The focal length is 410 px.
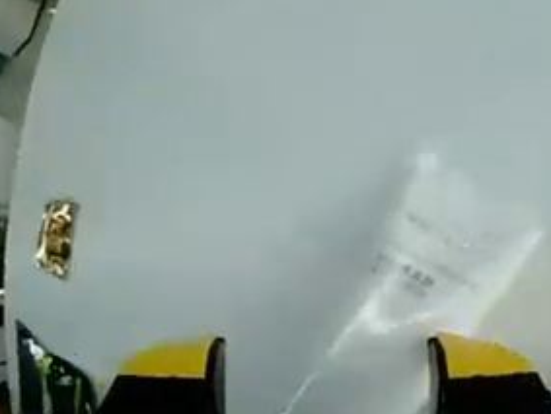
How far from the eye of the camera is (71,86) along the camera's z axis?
36.1 centimetres

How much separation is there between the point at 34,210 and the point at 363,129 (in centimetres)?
33.0

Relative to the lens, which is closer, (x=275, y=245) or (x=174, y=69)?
(x=275, y=245)

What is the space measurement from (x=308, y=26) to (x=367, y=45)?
40 mm

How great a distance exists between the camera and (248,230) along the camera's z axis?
20.0 cm

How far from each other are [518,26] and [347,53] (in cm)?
8.2

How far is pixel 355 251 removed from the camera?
0.17 metres

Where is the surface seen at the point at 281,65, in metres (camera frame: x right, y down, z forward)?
(0.002, -0.075, 0.208)

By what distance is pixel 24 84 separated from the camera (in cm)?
255.6

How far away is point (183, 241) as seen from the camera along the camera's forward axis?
0.22m

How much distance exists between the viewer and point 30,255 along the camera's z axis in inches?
13.49

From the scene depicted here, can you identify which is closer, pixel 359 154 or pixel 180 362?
pixel 180 362

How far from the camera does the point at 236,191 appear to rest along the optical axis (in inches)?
8.21

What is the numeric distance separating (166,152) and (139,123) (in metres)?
0.04

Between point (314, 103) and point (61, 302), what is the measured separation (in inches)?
9.89

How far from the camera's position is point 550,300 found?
0.393ft

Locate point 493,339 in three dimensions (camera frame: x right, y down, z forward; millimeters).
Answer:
(77, 50, 129)

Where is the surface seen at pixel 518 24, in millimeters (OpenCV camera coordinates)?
(102, -76, 140)

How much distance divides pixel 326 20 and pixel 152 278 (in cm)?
17.4

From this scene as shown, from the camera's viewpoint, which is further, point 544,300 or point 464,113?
point 464,113

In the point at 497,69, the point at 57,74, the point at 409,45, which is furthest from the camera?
the point at 57,74

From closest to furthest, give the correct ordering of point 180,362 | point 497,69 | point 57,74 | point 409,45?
1. point 180,362
2. point 497,69
3. point 409,45
4. point 57,74

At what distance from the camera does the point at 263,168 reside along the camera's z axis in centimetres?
20.2
